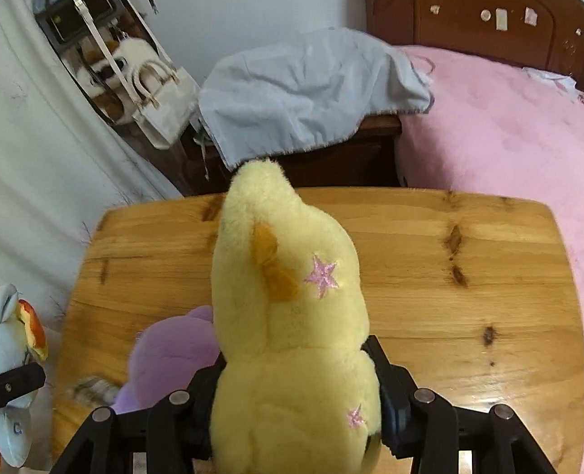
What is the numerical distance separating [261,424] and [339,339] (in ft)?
0.111

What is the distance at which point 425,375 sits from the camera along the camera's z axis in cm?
18.8

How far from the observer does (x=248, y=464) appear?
5.6 centimetres

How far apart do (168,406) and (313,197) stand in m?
0.264

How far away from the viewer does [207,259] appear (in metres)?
0.294

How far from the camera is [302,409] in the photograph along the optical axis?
63 millimetres

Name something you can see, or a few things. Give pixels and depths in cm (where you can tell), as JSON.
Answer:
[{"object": "yellow plush", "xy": [289, 313], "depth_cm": 7.9}, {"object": "purple plush", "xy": [172, 350]}]

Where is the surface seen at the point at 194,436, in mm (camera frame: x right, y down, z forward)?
(-29, 57, 61)

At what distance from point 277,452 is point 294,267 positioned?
2.12 inches

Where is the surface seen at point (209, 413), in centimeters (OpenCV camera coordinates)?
(-2.6, 5.3, 6.9)

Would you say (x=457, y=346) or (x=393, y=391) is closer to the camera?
(x=393, y=391)

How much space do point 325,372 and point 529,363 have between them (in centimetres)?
24.8

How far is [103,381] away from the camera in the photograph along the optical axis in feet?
0.742

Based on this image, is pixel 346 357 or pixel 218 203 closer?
pixel 346 357

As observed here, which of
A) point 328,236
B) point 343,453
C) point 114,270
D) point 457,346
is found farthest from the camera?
point 114,270

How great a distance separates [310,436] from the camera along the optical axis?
0.195 feet

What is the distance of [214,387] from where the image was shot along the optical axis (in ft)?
0.262

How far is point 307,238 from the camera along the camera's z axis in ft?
0.280
